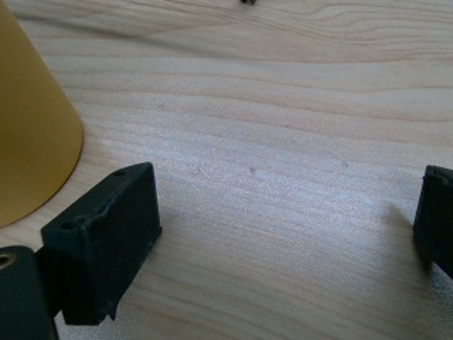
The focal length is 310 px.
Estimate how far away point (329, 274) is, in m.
0.093
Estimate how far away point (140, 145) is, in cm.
11.4
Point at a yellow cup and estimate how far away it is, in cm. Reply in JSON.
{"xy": [21, 133], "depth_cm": 8.5}
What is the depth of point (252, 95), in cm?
12.5
